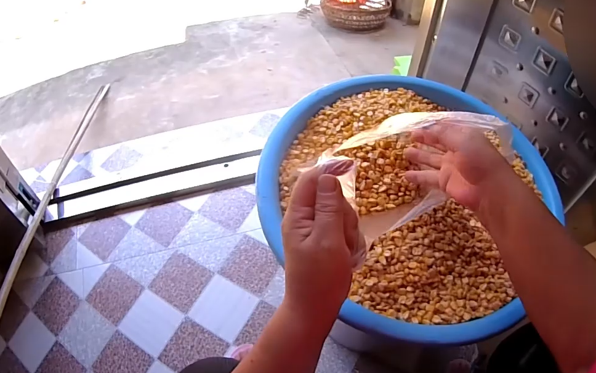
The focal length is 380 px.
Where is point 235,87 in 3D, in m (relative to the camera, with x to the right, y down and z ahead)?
(-0.305, -0.482, 1.784)

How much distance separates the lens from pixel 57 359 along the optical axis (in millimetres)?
759

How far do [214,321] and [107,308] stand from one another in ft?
0.98

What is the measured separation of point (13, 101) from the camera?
1.77 m

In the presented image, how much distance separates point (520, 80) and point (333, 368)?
2.596ft

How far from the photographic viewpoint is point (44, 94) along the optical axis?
1756 millimetres

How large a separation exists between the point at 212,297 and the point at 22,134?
1525mm

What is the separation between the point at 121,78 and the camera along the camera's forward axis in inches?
70.79

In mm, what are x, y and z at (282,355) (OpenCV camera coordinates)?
(-14, 141, 293)

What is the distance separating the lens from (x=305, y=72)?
5.935 ft

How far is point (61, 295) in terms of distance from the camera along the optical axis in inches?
34.72

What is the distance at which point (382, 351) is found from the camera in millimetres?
835

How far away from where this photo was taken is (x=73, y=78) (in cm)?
187.1

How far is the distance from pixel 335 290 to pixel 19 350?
983 mm

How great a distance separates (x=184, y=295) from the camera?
0.91 metres

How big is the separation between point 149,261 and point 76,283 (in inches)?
9.17

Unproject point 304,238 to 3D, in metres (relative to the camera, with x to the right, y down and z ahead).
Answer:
(0.005, 0.041, 0.300)
